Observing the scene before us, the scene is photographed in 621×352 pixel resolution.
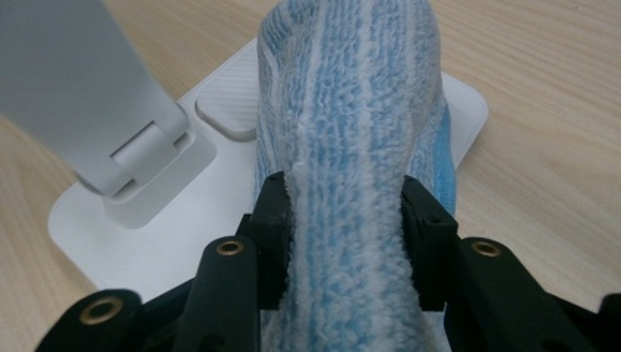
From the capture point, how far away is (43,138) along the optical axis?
0.282 ft

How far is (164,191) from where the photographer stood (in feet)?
0.409

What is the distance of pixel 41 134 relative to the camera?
85 mm

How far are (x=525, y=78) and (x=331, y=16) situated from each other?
14.8cm

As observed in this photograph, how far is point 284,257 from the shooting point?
73mm

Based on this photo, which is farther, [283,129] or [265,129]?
[265,129]

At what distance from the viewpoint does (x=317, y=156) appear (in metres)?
0.077

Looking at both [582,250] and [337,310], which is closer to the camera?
[337,310]

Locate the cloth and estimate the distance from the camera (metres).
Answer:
[352,123], 0.077 metres

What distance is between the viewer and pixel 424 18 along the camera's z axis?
0.285ft

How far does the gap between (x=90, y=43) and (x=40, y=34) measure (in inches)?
0.43

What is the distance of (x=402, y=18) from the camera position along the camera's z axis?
0.085 m

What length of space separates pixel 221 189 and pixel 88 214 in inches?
2.02

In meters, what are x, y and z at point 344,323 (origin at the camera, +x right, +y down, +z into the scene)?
(0.007, 0.029, 0.062)

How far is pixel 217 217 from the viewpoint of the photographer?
0.128m

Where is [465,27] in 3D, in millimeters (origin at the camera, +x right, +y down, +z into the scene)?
(98, -94, 201)

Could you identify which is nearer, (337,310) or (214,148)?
(337,310)
